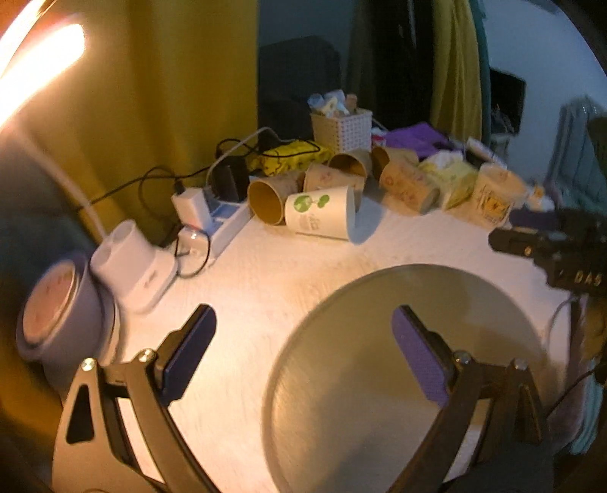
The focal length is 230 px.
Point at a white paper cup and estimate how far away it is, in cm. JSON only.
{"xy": [321, 212], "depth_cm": 27.6}
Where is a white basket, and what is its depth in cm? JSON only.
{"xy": [344, 134], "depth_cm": 39.8}
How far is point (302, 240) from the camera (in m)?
0.32
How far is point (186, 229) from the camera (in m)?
0.31
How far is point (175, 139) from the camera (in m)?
0.26
